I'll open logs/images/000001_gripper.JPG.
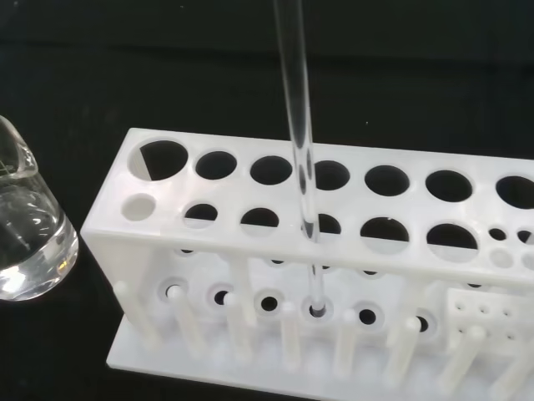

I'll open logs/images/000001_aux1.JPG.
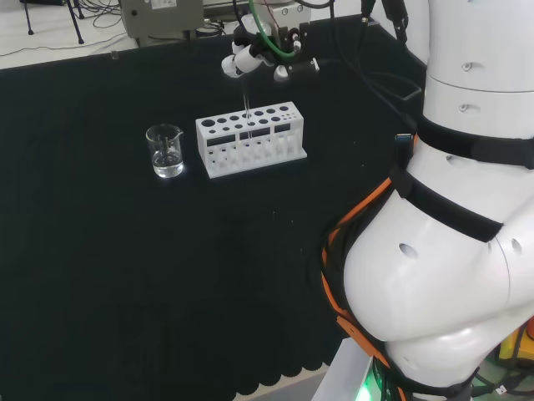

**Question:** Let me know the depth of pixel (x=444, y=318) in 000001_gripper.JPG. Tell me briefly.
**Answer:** 28.4 cm or so.

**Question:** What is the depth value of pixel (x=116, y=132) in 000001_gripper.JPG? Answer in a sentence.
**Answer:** It's roughly 40.8 cm from the lens.

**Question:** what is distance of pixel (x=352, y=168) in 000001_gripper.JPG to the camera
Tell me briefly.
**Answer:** Looks like 25.1 cm.

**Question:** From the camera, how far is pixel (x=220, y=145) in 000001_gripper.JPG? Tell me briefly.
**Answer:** 26.7 cm.

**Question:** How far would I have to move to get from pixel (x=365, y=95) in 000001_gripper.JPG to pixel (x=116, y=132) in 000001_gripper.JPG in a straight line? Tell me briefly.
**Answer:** About 20.2 cm.

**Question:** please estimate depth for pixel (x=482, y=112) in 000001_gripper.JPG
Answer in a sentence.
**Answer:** It's roughly 39.6 cm from the lens.

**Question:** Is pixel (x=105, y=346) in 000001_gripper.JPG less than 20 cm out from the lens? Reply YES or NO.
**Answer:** NO.

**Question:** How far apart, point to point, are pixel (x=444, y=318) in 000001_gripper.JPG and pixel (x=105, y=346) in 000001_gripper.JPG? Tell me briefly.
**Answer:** Somewhere around 19.2 cm.

